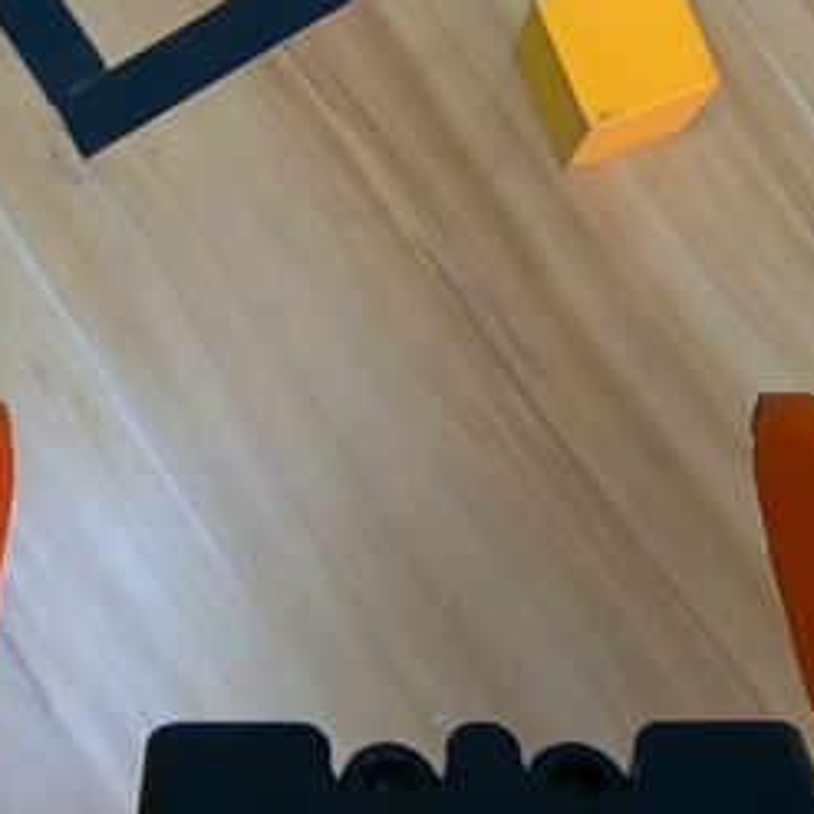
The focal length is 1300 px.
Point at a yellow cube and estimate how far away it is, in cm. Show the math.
Pixel: (617, 64)
Edge pixels: (532, 90), (696, 29)
Size in pixels = √((696 − 532)² + (90 − 29)²) = 175 px
True size ≈ 4.7 cm
Depth = focal length × true size / size in pixels = 1300 × 4.7 / 175 = 34.9 cm
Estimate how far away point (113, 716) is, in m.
0.352
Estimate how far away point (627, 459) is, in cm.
36.6
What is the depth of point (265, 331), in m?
0.369
